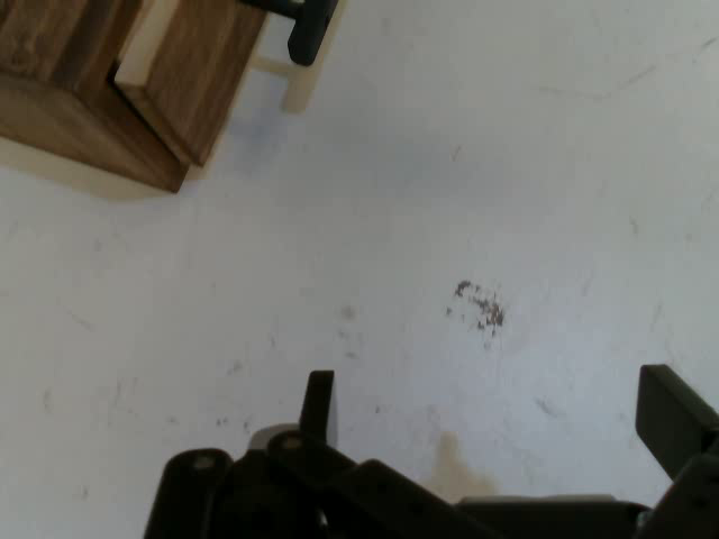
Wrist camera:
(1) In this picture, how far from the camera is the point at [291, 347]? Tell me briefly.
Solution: The z-distance from the camera to the point at [291, 347] is 42.3 centimetres.
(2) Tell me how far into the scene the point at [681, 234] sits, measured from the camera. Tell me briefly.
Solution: The camera is separated from the point at [681, 234] by 41.7 centimetres.
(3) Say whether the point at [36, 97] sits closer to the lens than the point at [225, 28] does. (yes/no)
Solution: Yes
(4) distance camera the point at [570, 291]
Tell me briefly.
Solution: From where the picture was taken, the point at [570, 291] is about 41.6 centimetres away.
